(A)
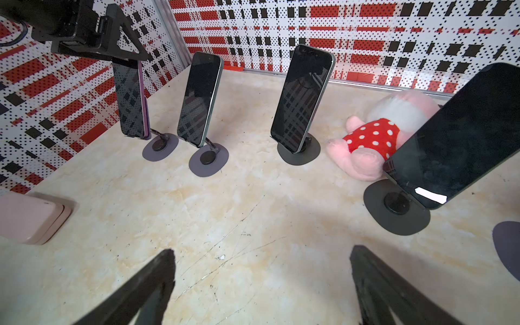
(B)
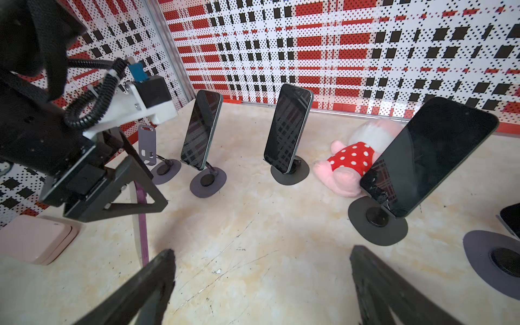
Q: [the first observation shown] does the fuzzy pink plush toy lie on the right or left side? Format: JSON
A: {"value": "right"}
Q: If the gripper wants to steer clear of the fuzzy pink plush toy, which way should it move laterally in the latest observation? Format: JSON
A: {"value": "left"}
